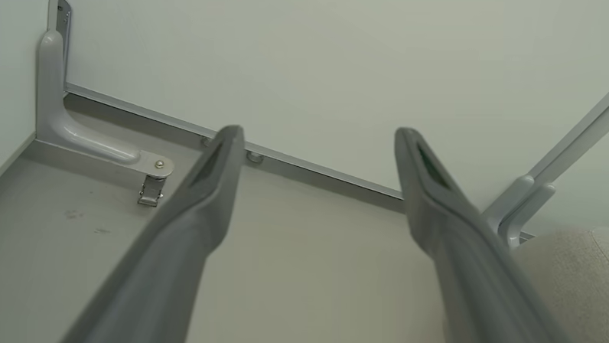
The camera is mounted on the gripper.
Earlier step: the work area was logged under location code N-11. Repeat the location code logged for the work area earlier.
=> The work area's location code was logged as N-11.
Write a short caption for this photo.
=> Gripper facing pale panels and supports
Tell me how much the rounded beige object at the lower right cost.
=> I can't tell from the photo what the rounded beige object cost.
Say how far the grey bracket located at column 86, row 136 is from the spot at pixel column 431, row 289. Tell me briefly.
=> roughly 71.2 centimetres
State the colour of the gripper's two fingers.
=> The gripper's two fingers are grey.
